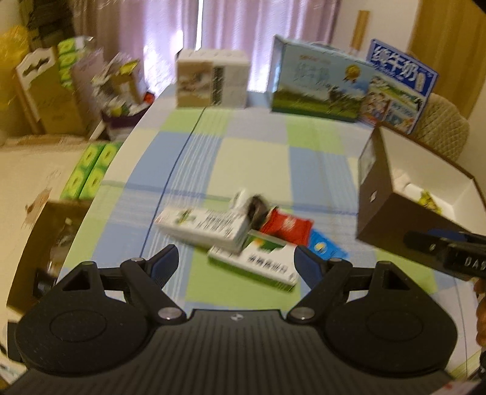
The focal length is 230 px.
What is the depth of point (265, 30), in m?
1.184
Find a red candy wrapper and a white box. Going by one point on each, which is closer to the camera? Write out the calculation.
Red candy wrapper: at (292, 229), depth ≈ 29.6 cm
White box: at (211, 77), depth ≈ 50.1 cm
Depths: 29.6 < 50.1
Closer to the camera: red candy wrapper
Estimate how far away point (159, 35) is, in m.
1.176
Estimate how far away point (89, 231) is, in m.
0.299
